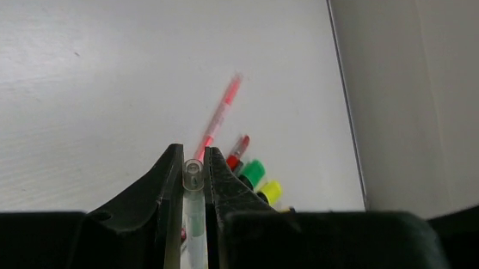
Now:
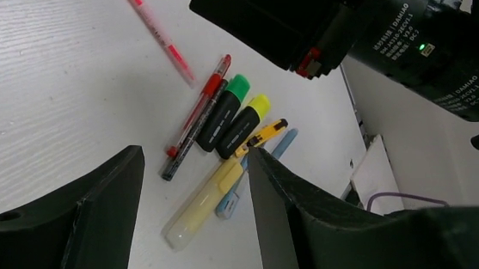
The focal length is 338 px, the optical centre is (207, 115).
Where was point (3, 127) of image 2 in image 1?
[30, 194]
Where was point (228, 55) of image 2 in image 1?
[247, 136]
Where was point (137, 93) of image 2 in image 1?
hidden
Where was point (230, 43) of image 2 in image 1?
[252, 126]
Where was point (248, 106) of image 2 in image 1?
[260, 192]
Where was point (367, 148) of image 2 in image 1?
hidden
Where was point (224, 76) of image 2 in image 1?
[240, 158]
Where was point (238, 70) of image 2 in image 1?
[256, 155]
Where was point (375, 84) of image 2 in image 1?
[388, 177]
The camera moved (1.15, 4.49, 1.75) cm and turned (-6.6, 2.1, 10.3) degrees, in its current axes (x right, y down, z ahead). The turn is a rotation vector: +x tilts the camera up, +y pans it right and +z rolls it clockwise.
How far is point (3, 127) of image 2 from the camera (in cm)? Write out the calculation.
Match in image 1: (30, 194)
Lens distortion: small
Corrected for the turn = (30, 194) rotated by (6.6, -2.1, -10.3) degrees = (32, 186)
Parallax in y = 186 - 127 = 59 px
Pixels from centre = 186 - 115 = 71 px
Depth = (focal length * move down - pixels from centre * move ahead) / parallax = (338 * 4.49 - 71 * 1.75) / 59 = (1517.62 - 124.25) / 59 = 1393.37 / 59 = 23.6 cm
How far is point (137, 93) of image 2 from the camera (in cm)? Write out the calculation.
Match in image 1: hidden, so can't triangulate
Depth ≈ 31.4 cm
